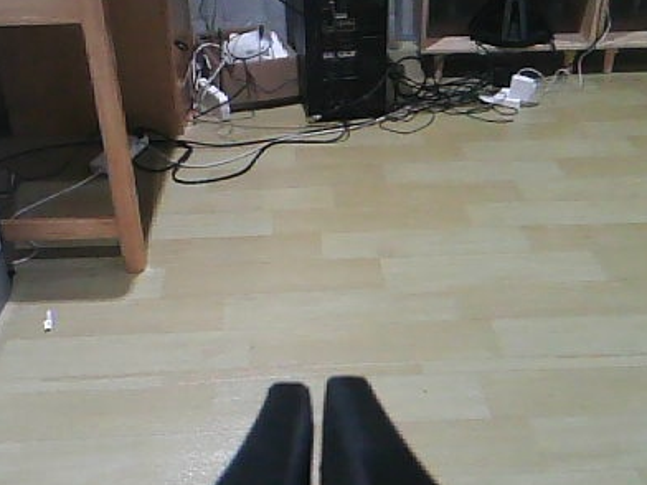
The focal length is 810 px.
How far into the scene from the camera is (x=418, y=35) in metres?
2.86

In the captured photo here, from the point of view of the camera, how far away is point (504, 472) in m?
1.30

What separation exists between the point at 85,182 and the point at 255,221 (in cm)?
53.8

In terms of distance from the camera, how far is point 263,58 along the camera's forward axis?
8.507 ft

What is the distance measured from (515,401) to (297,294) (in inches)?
20.53

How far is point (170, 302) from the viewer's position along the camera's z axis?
5.655ft

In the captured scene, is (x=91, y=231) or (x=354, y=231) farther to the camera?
(x=354, y=231)

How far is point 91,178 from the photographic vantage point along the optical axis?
7.377 ft

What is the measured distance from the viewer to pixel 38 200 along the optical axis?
2.15 meters

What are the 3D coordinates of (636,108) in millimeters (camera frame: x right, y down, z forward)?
(985, -424, 2583)

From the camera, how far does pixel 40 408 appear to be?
4.759 ft

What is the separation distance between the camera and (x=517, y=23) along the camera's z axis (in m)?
2.74

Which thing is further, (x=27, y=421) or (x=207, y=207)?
(x=207, y=207)

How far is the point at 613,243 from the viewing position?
1.89m

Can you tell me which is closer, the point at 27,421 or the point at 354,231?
the point at 27,421

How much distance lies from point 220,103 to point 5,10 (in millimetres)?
1085

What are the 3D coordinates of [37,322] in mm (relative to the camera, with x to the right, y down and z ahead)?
(-586, 165, 1673)

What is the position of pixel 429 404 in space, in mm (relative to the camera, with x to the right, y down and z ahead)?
(186, 286, 1432)

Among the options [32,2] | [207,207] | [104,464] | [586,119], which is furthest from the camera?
[586,119]

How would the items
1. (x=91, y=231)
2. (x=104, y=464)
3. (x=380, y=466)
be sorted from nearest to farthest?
(x=380, y=466)
(x=104, y=464)
(x=91, y=231)

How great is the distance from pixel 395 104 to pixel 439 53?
12.35 inches

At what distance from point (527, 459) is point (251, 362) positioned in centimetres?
52.9

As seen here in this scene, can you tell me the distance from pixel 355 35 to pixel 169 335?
1197mm
